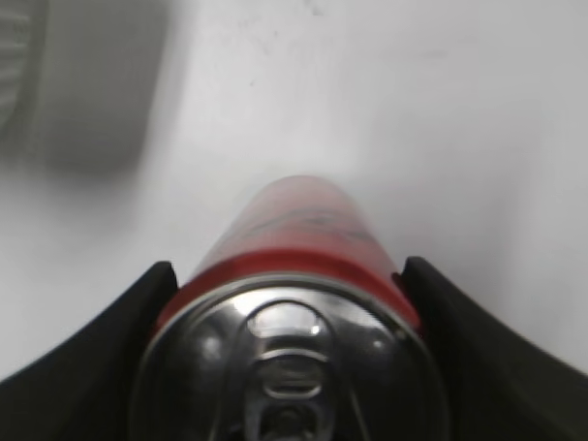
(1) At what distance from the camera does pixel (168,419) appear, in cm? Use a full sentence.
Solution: Measured from the camera, pixel (168,419) is 8.4 centimeters away.
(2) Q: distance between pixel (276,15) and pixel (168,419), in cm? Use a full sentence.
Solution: The real-world distance between pixel (276,15) and pixel (168,419) is approximately 18.7 centimeters.
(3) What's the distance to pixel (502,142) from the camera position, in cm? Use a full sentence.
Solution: Relative to the camera, pixel (502,142) sits at a depth of 22.4 centimeters.
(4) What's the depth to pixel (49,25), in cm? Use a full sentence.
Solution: In this image, the depth of pixel (49,25) is roughly 22.3 centimeters.
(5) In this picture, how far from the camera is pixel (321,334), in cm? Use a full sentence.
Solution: Relative to the camera, pixel (321,334) sits at a depth of 8.0 centimeters.
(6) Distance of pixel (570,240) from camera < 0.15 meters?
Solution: No
